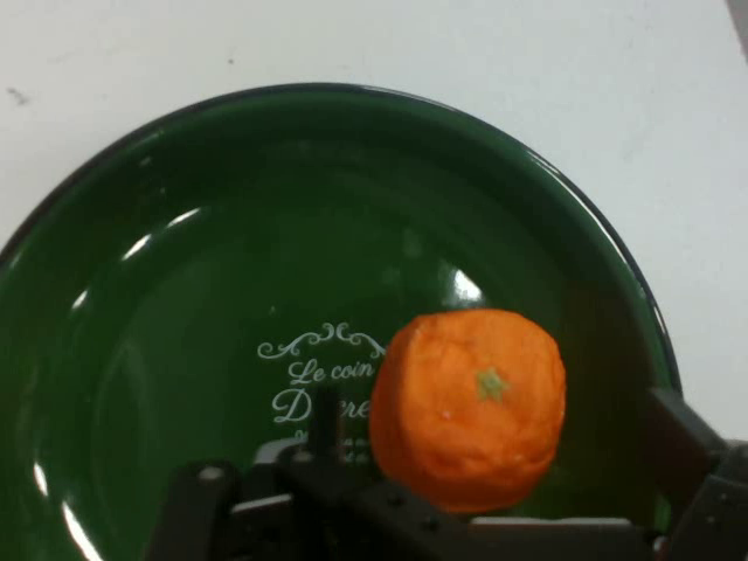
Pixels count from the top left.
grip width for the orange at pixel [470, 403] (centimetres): 6.0
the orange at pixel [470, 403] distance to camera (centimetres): 19.4
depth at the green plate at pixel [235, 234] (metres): 0.261
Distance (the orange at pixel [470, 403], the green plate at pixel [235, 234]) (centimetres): 11.4
